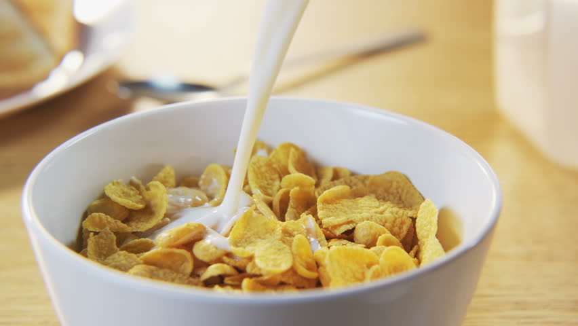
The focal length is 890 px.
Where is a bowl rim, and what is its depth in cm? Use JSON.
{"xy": [258, 296], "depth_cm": 21.2}
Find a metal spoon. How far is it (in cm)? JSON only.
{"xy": [228, 89], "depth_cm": 49.8}
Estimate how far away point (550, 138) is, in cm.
40.4
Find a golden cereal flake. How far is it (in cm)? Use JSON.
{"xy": [359, 212], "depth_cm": 29.3}
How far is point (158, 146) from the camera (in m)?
0.315
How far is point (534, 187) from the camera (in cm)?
38.8
